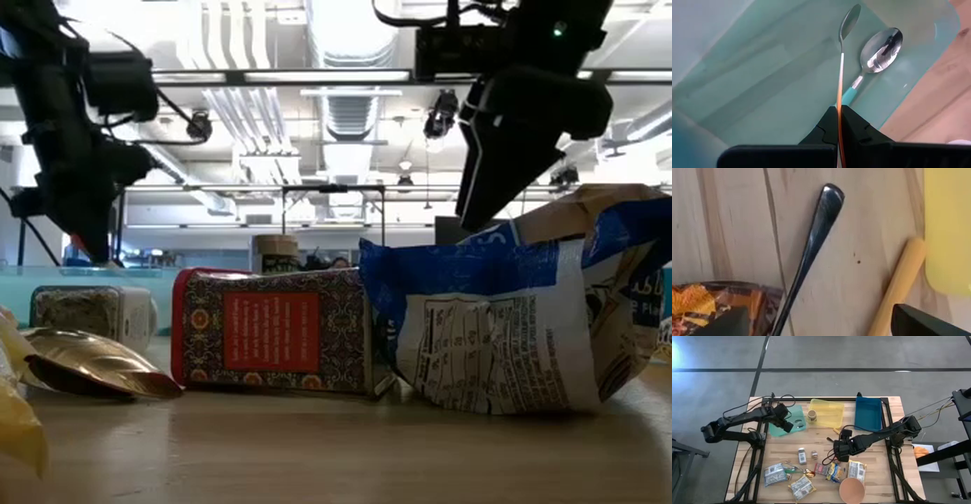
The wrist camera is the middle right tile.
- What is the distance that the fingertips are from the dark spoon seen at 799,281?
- The dark spoon seen at 799,281 is 9.6 cm away.
